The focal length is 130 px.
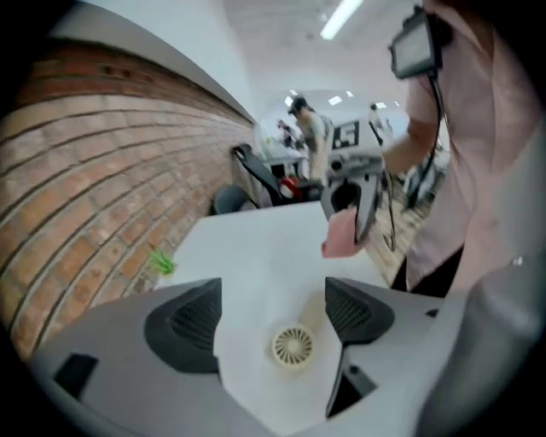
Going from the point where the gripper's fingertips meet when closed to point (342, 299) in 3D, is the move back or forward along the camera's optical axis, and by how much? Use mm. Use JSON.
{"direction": "back", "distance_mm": 51}

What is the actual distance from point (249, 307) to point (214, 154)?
0.891 metres

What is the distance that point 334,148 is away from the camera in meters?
0.191

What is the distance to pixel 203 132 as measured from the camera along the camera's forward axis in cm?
63.8

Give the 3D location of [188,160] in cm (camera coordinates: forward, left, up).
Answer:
(51.1, 39.8, 26.3)

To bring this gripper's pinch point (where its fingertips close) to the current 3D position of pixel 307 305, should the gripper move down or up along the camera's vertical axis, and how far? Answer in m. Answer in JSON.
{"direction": "down", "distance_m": 0.120}

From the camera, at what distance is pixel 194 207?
0.529m

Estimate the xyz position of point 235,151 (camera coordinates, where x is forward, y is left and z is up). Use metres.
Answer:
(1.111, 0.367, 0.618)

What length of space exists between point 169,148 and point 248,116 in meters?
1.930

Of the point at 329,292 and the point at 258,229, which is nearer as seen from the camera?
the point at 329,292

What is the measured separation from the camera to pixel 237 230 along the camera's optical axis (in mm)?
444

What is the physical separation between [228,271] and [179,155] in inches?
20.24

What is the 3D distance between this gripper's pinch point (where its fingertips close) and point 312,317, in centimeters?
17.0

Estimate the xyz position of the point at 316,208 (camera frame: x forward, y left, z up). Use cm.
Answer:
(47.8, -16.5, 3.1)

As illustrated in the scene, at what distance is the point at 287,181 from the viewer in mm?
1169

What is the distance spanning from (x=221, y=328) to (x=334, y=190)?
13.04 inches

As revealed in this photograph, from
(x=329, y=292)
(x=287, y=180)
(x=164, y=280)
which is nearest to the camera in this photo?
(x=329, y=292)

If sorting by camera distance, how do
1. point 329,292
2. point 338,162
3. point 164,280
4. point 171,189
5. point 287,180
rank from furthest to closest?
point 287,180 > point 171,189 > point 164,280 > point 338,162 > point 329,292

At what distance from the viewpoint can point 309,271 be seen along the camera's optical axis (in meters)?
0.278

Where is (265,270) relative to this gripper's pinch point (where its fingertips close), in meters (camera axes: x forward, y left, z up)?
(0.190, 0.028, -0.077)

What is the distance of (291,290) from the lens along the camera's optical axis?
249mm

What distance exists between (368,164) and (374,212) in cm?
7.6

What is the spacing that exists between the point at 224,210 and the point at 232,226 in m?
0.239

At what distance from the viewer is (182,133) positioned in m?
0.454

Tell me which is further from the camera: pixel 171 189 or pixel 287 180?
pixel 287 180

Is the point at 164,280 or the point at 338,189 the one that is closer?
the point at 338,189

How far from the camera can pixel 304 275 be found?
27.3cm
